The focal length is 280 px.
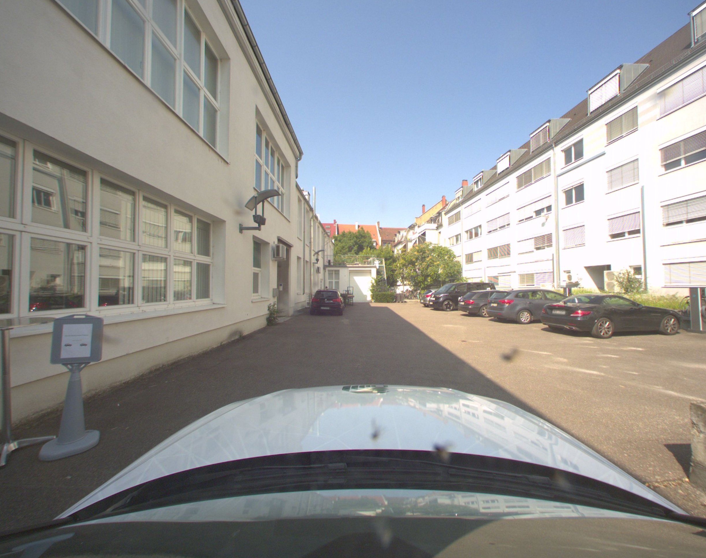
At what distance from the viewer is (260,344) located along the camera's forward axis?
7.21 meters

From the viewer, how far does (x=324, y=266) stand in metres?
30.8

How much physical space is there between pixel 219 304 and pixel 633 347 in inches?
413

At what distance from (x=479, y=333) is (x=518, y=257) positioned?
67.6ft

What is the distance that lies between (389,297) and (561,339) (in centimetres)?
2093

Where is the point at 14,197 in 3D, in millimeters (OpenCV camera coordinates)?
(-3791, -896, 3264)

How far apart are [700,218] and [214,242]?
2550 centimetres

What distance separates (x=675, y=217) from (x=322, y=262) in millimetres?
25617

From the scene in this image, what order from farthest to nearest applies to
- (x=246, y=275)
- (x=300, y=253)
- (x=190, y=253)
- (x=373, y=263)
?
(x=373, y=263) > (x=300, y=253) > (x=246, y=275) > (x=190, y=253)

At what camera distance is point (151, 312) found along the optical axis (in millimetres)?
5127

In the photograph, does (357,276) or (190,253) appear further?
(357,276)

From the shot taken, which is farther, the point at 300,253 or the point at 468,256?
the point at 468,256

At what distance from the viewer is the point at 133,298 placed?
16.6ft

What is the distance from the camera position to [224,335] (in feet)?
23.9

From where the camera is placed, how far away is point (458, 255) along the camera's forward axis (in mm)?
38533

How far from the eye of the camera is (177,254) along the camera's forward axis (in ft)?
19.5

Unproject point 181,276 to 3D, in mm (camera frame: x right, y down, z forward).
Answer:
(-3878, -53, 6477)

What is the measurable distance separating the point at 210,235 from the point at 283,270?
6.80 meters

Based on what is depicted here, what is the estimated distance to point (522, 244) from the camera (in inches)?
1004

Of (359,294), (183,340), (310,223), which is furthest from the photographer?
(359,294)

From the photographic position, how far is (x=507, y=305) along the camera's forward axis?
37.1ft

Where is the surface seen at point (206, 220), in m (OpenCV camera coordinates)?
(-3.67, -1.44, 7.16)
